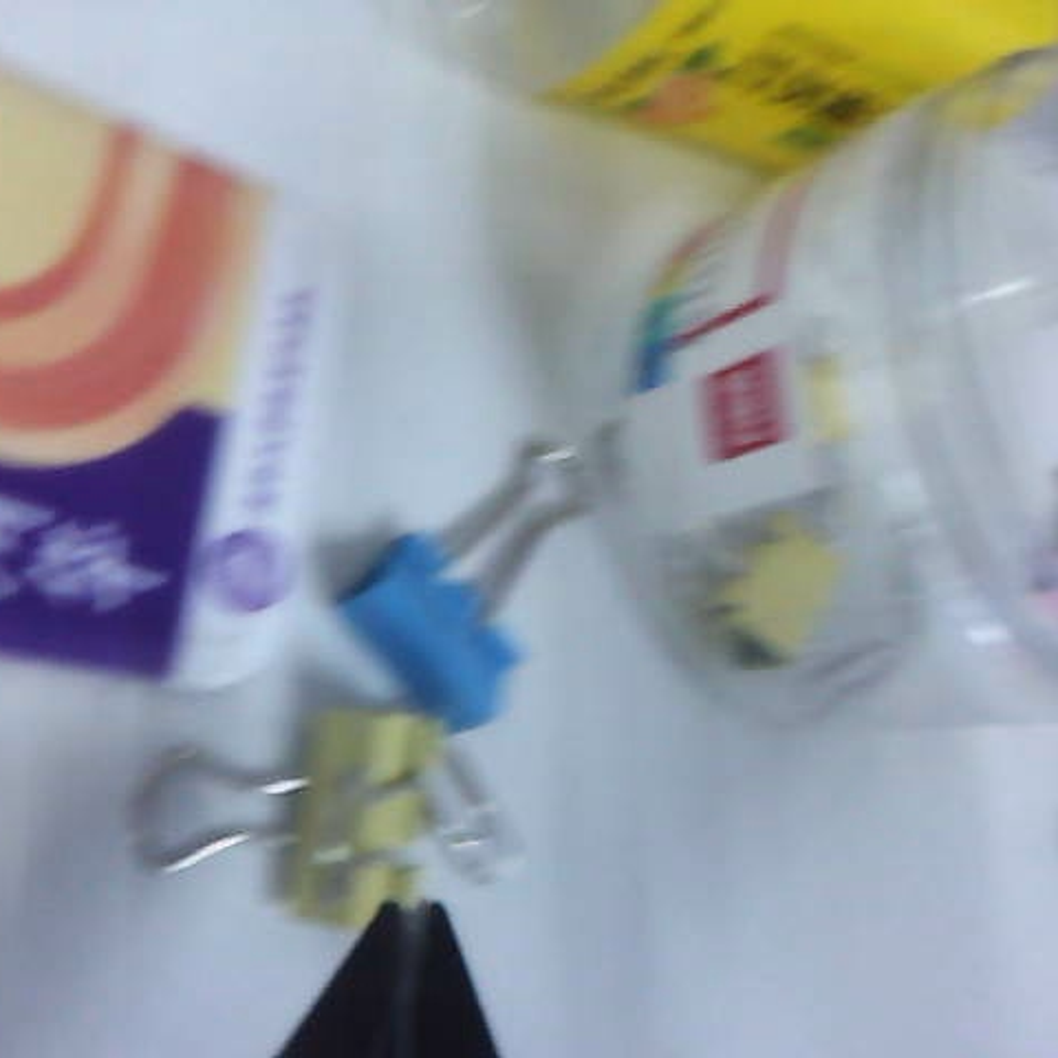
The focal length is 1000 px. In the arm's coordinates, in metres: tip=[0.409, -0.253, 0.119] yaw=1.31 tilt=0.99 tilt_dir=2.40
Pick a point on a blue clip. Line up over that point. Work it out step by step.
Blue clip: pixel (435, 627)
Where the gripper would land: (258, 916)
Offset right in the image ≈ 0.016 m
Offset up in the image ≈ 0.037 m
Image right, in the arm's axes = (cos(yaw), sin(yaw)) = (cos(1.31), sin(1.31)) = (0.258, 0.966)
Image up, in the arm's axes = (-sin(yaw), cos(yaw)) = (-0.966, 0.258)
Move = offset right × image right + offset up × image up = 0.016 × (0.258, 0.966) + 0.037 × (-0.966, 0.258) = (-0.032, 0.025) m
Goal = tip + move = (0.409, -0.253) + (-0.032, 0.025) = (0.377, -0.228) m
Distance to move = √((-0.032)² + 0.025²) = 0.041 m
Lined up already (within 0.02 m)? 0.041 ≥ 0.02, so no
